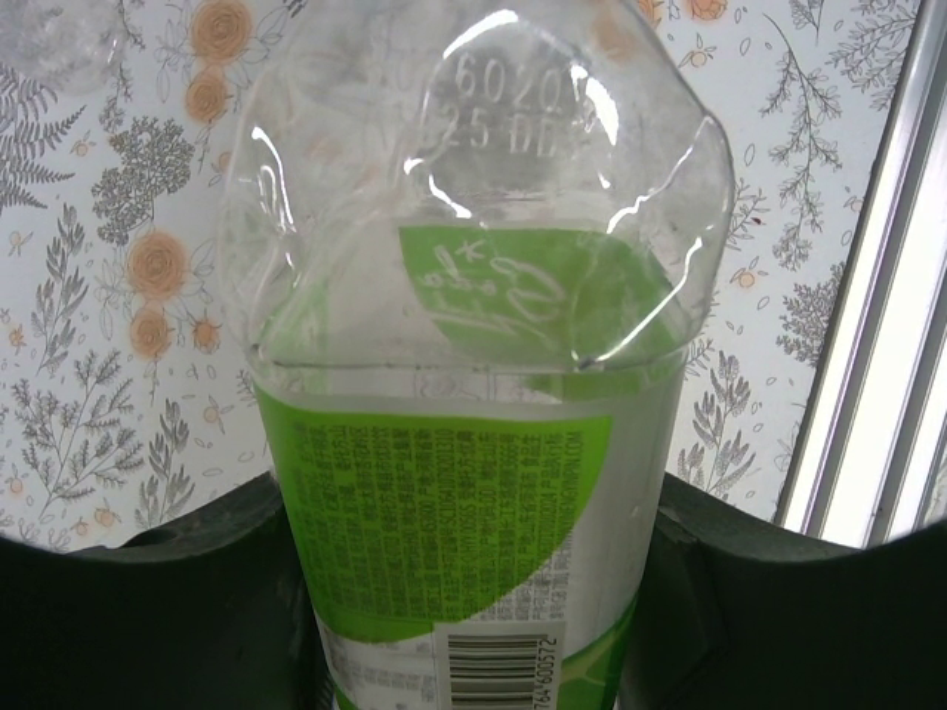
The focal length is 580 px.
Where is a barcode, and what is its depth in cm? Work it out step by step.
Pixel: (489, 669)
Edges: (438, 666), (558, 666)
Apparent span = 558 - 438 = 120 px
Real span: about 1.6 cm
Distance from the camera = focal length * real span / apparent span = 580 * 1.6 / 120 = 7.7 cm
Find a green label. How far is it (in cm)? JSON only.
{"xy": [425, 516], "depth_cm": 6.6}
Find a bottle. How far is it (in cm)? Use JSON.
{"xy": [459, 539], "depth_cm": 6.7}
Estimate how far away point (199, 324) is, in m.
0.350
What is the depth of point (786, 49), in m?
0.293
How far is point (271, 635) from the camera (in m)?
0.080
